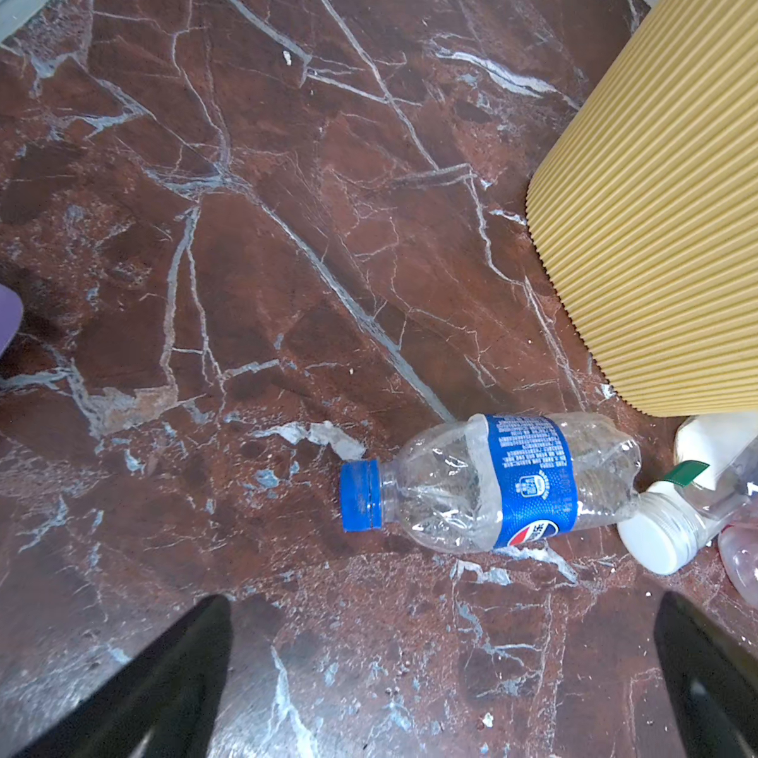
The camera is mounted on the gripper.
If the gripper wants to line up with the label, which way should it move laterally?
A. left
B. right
B
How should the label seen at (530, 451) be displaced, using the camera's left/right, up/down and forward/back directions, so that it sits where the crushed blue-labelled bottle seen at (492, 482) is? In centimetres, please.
Left 2.0 cm; down 1.3 cm; back 0.9 cm
